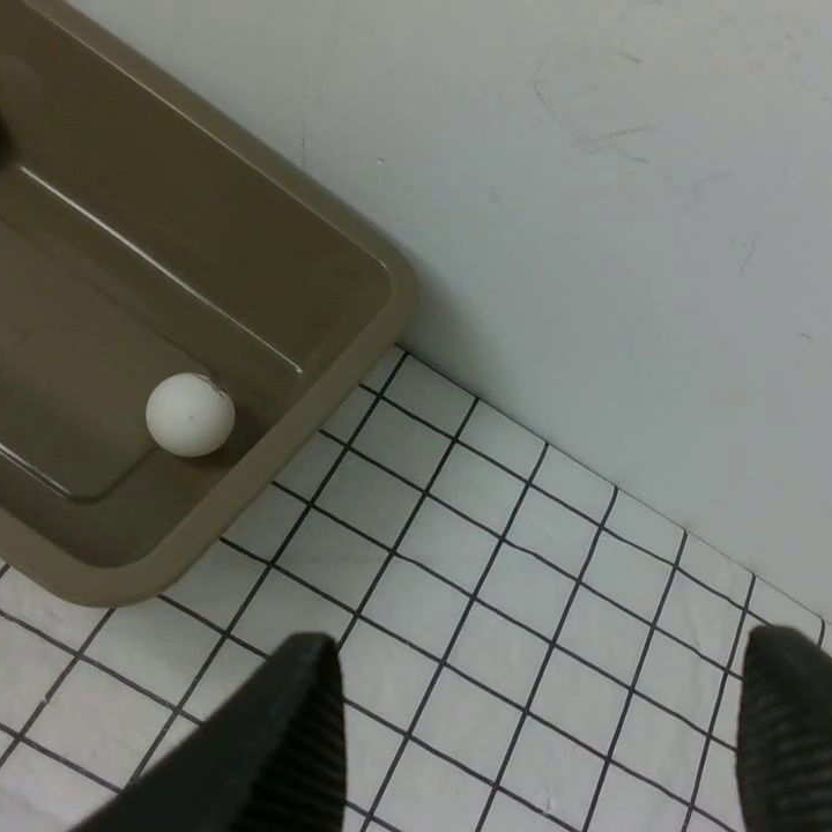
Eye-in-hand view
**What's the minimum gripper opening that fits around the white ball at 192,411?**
I'd say 3.9 cm.

